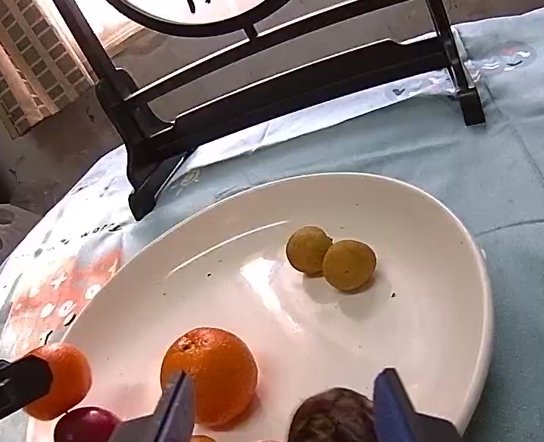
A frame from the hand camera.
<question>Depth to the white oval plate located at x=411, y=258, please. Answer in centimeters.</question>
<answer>about 22.3 centimetres</answer>
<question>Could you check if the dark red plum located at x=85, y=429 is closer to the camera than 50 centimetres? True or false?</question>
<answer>true</answer>
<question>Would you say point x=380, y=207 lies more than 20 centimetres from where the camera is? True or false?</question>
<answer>true</answer>
